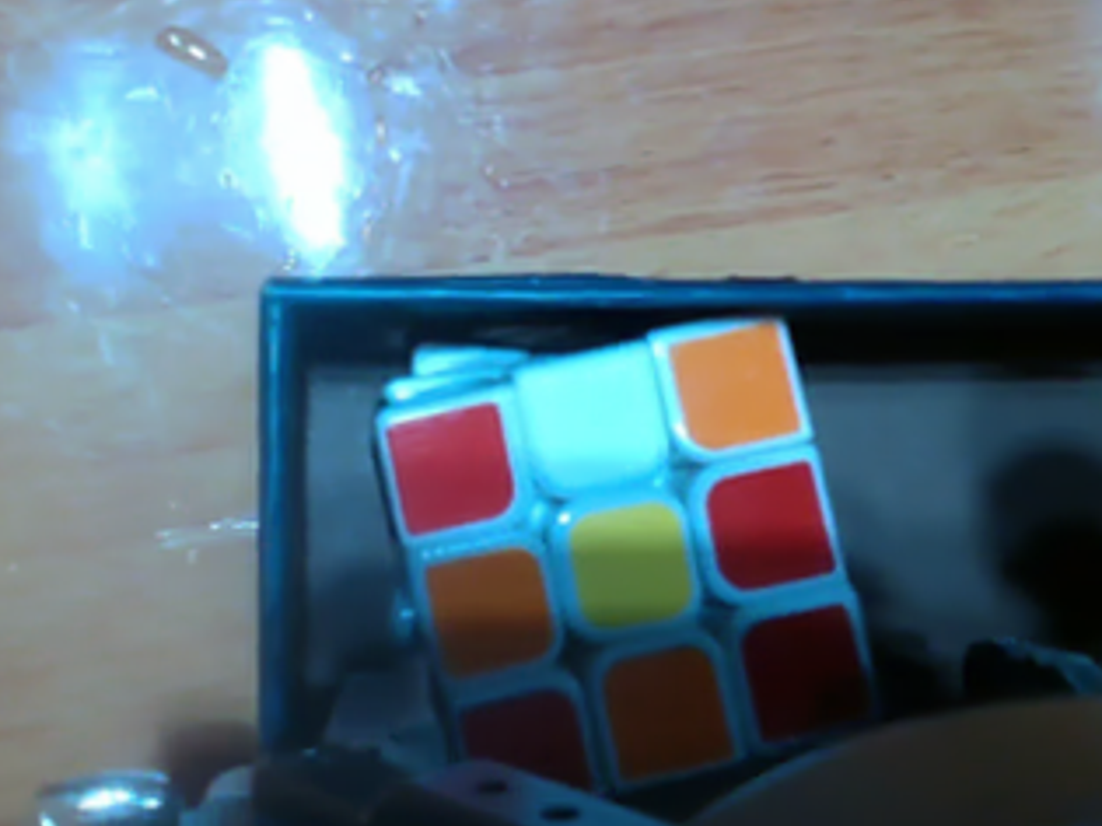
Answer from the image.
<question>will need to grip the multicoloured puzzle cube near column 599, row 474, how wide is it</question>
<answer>Around 5.1 centimetres.</answer>
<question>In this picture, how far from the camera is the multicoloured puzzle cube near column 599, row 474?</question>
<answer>Around 18.8 centimetres.</answer>
